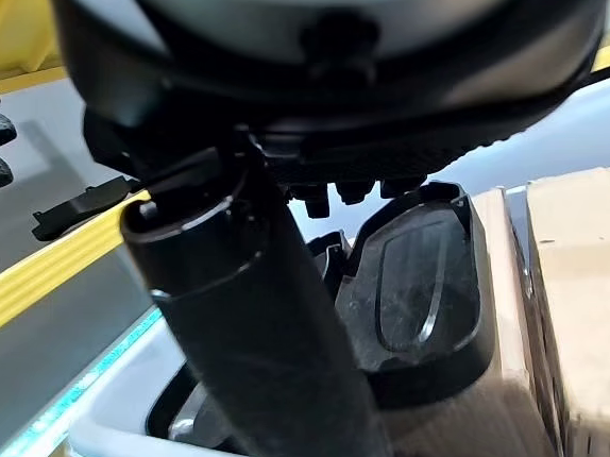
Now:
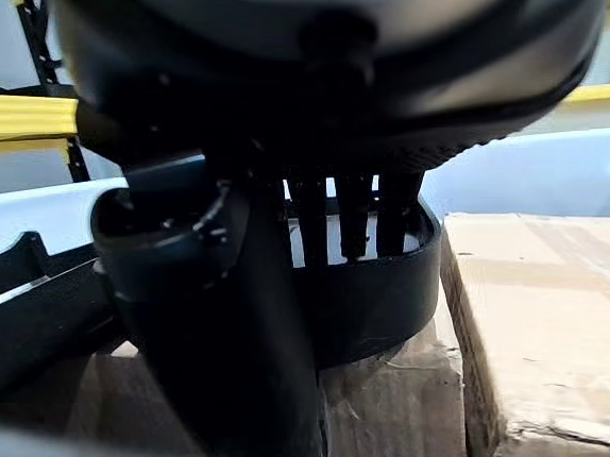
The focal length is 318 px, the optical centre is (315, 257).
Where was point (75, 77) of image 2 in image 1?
on the gripper
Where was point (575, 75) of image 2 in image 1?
on the gripper
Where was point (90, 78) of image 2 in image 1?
on the gripper
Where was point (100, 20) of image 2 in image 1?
on the gripper
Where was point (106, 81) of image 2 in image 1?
on the gripper
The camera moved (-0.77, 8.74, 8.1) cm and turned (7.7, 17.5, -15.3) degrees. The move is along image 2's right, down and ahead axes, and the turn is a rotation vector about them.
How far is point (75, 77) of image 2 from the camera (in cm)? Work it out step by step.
Match in image 1: it moves with the camera, so can't triangulate
Estimated depth ≈ 5.0 cm
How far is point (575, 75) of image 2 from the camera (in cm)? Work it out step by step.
Match in image 1: it moves with the camera, so can't triangulate
Estimated depth ≈ 5.4 cm
